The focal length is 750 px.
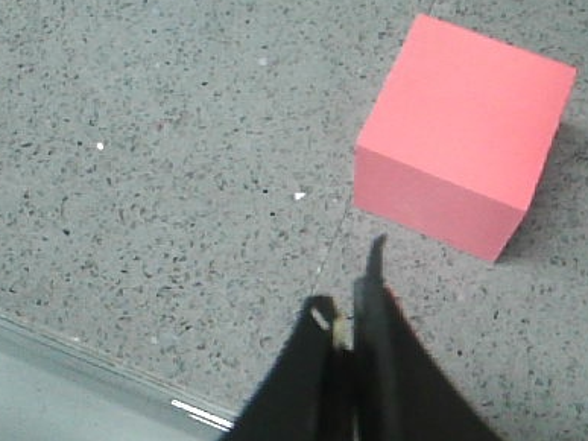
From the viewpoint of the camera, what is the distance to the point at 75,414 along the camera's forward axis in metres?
0.287

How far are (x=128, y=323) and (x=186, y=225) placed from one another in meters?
0.043

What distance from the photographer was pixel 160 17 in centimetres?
34.7

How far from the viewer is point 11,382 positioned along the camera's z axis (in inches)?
11.53

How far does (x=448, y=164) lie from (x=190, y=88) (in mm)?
136

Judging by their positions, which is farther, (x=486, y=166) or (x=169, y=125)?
(x=169, y=125)

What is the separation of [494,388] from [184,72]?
0.611 ft

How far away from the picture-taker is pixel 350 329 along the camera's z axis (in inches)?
10.33

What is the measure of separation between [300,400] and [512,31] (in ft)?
0.952

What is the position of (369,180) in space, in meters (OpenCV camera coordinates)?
(0.028, -0.015, 0.276)

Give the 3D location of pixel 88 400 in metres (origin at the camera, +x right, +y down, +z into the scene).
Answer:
(-0.075, 0.065, 0.289)

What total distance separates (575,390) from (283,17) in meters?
0.201

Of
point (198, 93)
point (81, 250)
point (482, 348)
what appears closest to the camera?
point (482, 348)

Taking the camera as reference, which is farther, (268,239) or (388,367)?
(268,239)

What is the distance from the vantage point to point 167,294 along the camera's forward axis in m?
0.301

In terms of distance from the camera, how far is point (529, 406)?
27.8 cm

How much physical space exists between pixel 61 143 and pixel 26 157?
0.015 meters

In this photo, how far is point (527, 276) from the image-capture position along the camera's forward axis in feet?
0.967

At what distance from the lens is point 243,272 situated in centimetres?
30.2

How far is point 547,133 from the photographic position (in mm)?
251

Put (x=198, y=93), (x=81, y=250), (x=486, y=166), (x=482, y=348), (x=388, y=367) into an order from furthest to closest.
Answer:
(x=198, y=93)
(x=81, y=250)
(x=482, y=348)
(x=486, y=166)
(x=388, y=367)

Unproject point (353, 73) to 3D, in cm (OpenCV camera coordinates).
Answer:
(2.7, -6.6, 33.2)

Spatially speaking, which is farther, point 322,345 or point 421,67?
point 421,67
